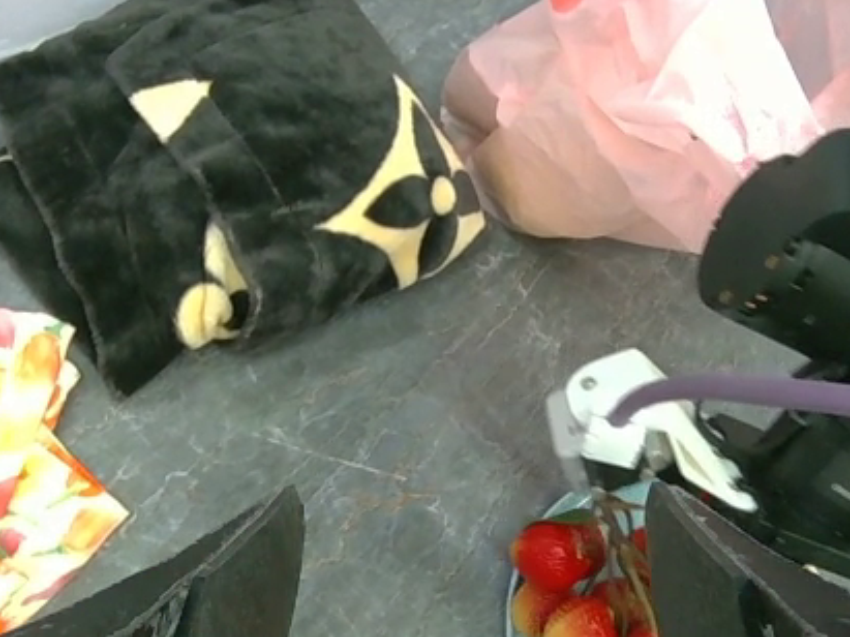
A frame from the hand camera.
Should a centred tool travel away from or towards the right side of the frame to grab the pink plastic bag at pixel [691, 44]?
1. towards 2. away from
1

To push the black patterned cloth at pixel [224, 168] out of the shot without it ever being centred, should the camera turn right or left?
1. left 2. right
2

